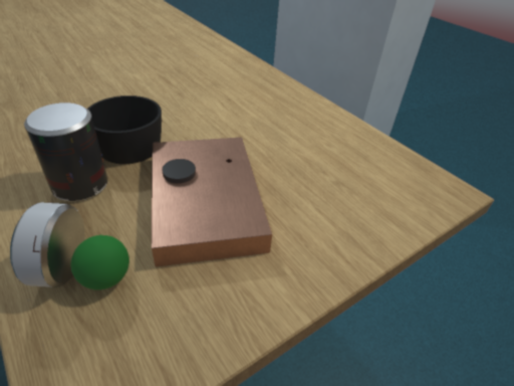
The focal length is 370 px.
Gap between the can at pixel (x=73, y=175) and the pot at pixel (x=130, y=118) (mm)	16
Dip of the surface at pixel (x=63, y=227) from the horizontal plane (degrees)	90
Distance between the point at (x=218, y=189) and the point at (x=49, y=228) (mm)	199
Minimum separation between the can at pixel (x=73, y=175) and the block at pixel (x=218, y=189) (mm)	64
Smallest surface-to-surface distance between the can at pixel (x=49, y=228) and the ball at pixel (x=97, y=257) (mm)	6
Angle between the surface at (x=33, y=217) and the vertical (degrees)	86
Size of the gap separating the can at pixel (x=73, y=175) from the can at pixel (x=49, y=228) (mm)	65
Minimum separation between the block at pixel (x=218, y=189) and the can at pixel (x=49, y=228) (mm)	74
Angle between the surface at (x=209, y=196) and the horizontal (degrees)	0
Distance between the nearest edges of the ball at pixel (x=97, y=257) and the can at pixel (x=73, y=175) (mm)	108
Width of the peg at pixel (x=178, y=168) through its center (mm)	44
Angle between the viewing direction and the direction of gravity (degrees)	49
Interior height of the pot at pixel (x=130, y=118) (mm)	59
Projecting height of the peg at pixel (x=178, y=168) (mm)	8
